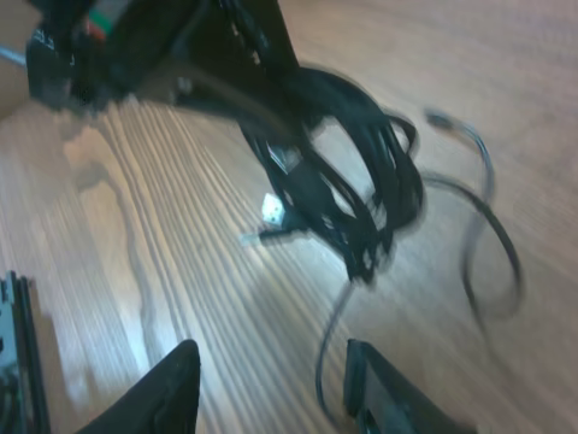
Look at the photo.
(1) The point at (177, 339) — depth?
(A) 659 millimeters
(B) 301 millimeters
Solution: B
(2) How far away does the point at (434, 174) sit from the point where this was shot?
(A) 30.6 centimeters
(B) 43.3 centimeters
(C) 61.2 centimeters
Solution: A
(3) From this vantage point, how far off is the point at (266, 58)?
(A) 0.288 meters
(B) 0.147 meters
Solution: B
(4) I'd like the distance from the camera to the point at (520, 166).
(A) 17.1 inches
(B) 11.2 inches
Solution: B
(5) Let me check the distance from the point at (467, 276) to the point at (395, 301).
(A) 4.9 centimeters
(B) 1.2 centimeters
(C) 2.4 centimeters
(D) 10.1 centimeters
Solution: A
